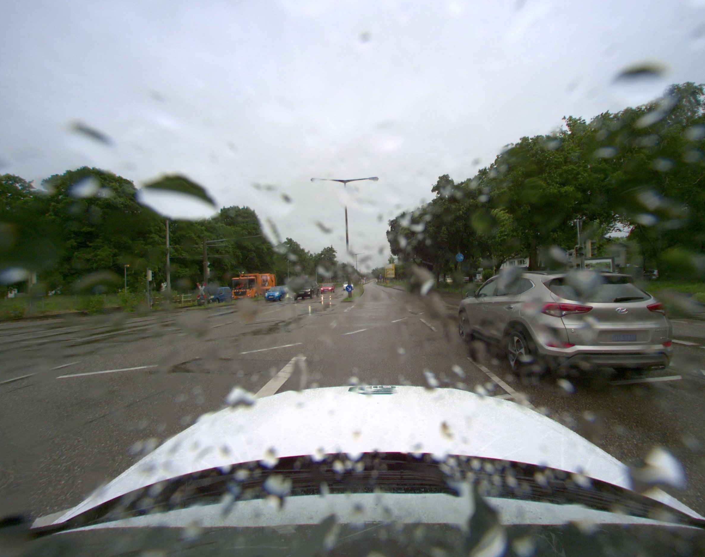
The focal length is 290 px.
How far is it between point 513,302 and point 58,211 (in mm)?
47035

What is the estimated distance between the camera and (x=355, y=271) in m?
23.9

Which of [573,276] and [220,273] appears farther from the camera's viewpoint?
[220,273]

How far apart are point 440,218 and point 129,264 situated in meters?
37.8

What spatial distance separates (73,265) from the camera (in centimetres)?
3639

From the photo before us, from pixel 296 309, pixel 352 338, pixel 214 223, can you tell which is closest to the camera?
pixel 352 338

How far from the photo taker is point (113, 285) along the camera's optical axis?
37.1m

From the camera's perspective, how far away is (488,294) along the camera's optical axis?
6050 millimetres

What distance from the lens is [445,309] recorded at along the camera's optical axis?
14.4 m

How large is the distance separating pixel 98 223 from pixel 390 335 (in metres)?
43.3

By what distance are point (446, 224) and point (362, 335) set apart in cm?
2331

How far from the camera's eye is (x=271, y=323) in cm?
1153

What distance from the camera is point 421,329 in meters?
8.86

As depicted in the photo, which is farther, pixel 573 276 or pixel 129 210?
pixel 129 210

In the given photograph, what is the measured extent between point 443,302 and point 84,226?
42306 mm

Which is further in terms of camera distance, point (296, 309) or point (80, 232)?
point (80, 232)

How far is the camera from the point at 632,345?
325 cm

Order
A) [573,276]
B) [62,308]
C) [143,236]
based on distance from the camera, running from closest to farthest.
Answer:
1. [573,276]
2. [62,308]
3. [143,236]

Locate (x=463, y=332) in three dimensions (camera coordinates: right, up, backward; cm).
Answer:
(274, -131, -695)

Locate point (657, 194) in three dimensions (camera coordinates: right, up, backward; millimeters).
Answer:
(31403, 8445, -27944)

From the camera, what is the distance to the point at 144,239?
40.1m

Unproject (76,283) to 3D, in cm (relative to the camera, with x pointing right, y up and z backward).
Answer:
(-3181, -57, -3560)

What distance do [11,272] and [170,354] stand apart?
38.4 metres
